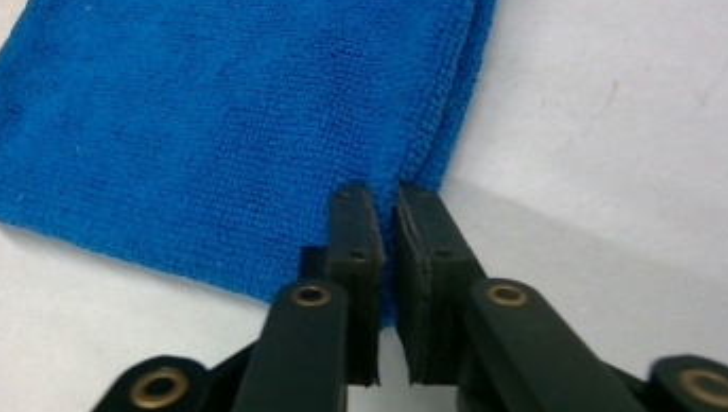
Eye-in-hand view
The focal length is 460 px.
farther object (the point at <262, 175> | the cloth near <209, 96>) = cloth near <209, 96>
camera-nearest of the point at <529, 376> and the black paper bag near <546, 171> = Black paper bag not visible
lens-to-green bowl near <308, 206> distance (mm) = Not in this picture
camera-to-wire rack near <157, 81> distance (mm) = Not in the image
